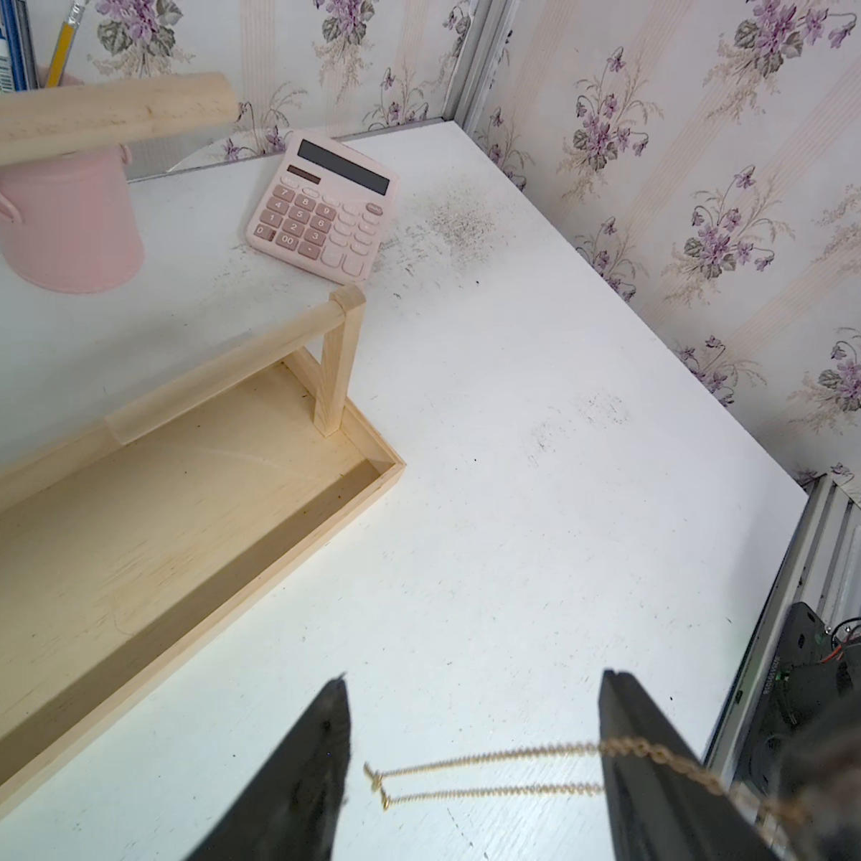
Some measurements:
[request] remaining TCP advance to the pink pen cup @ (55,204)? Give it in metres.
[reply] 0.290
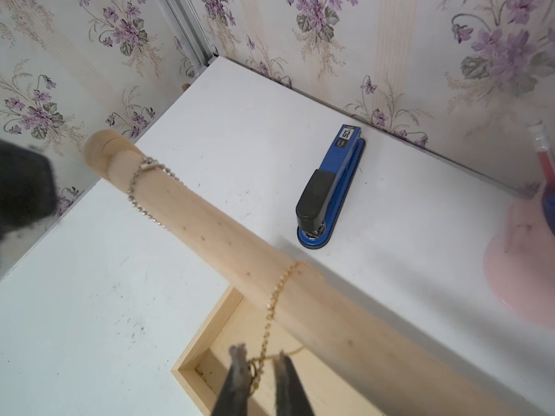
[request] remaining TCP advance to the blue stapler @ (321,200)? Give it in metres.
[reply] 0.216
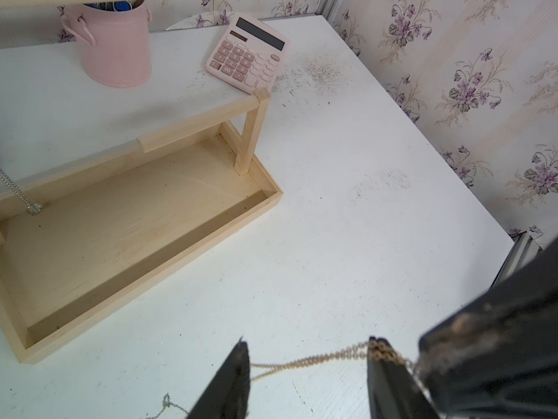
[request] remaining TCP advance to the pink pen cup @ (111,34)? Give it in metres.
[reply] 0.351
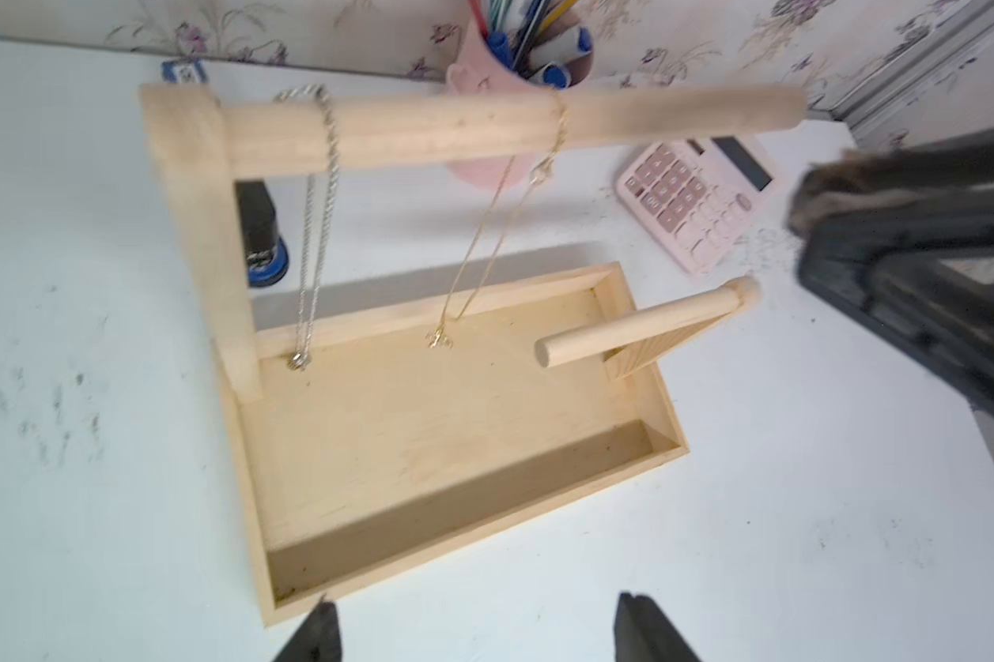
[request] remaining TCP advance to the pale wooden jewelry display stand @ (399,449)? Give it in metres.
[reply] 0.222
